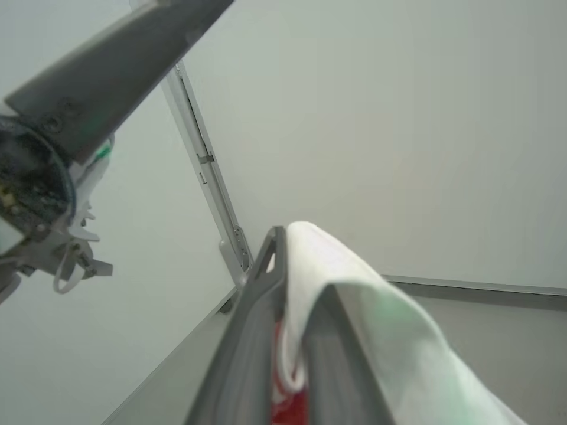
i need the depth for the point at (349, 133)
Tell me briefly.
692 mm from the camera.
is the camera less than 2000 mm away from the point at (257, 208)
yes
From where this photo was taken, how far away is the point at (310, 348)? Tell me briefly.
About 64 mm.
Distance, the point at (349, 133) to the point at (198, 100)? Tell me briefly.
Roughly 468 mm.
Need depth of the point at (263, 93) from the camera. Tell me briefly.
Roughly 753 mm.
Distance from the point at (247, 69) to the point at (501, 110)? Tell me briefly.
About 569 mm.
